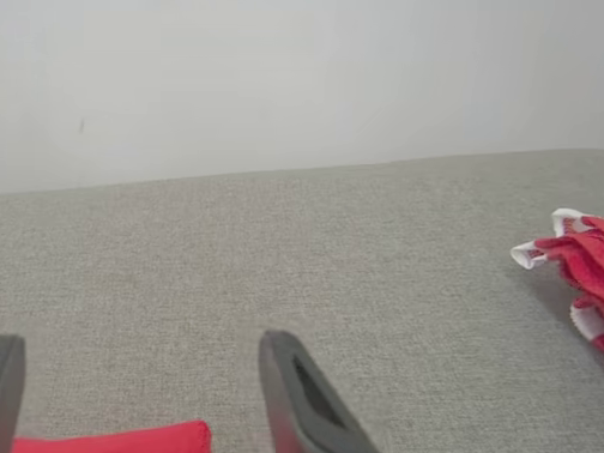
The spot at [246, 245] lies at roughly 0.36 m from the camera.
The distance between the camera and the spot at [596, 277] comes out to 0.29 m.
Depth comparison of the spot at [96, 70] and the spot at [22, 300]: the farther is the spot at [96, 70].
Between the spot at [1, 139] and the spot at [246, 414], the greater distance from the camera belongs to the spot at [1, 139].
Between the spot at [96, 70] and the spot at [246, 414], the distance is 0.43 m.
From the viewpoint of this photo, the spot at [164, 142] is 0.60 m away.
